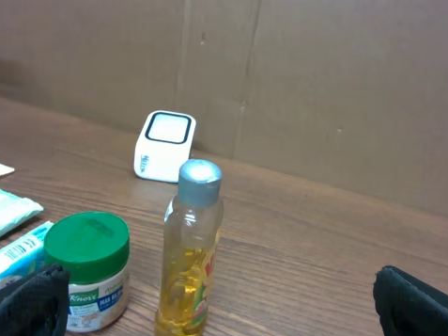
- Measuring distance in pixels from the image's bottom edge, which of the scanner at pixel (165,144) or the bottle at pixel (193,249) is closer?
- the bottle
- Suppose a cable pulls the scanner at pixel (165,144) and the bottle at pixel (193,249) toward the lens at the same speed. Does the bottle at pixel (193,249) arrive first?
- yes
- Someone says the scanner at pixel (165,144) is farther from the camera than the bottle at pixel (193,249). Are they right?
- yes
